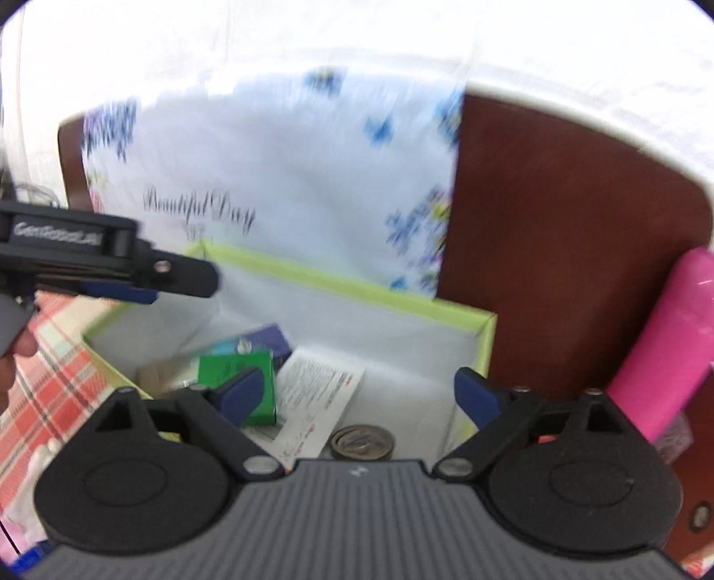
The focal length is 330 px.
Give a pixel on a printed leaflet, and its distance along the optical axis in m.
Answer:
(321, 402), 0.246 m

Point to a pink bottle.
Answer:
(661, 348)

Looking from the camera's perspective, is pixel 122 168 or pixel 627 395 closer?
pixel 627 395

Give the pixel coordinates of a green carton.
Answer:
[254, 361]

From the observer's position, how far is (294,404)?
0.243 metres

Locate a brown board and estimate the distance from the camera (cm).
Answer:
[558,241], 19.2 cm

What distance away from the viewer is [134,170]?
0.297m

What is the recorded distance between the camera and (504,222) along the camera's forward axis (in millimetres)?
202

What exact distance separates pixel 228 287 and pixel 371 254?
0.536 ft

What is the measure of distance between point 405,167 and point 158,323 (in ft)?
0.828

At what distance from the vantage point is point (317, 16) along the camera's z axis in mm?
185

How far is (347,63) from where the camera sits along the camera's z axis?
0.201 metres

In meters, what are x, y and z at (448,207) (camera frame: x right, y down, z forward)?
(0.059, -0.056, 0.211)

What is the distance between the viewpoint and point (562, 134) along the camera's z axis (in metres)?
0.159

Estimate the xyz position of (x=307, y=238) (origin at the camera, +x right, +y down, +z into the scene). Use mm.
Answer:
(-41, -42, 263)

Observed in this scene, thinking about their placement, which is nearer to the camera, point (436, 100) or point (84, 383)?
point (436, 100)

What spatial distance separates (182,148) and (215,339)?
0.644 ft

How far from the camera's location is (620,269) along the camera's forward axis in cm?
18.1

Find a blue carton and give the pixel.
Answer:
(263,341)

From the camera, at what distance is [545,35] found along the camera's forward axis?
14.1 cm

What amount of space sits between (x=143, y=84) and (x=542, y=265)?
43.3 cm

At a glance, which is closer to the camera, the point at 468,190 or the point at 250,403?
the point at 250,403
